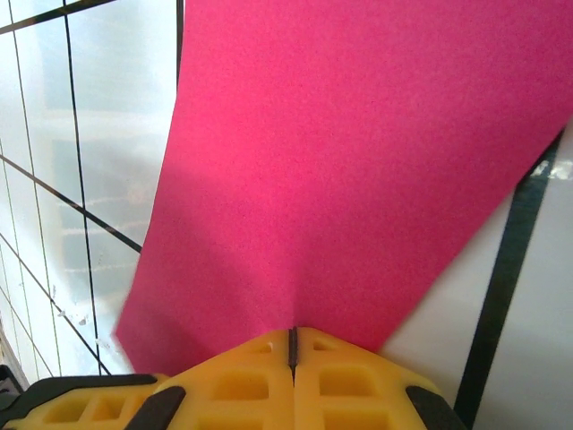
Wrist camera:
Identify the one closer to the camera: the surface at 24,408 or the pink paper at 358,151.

The pink paper at 358,151, it seems.

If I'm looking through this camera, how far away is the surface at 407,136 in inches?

Approximately 2.6 inches.

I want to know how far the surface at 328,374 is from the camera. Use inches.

Looks like 2.8 inches.

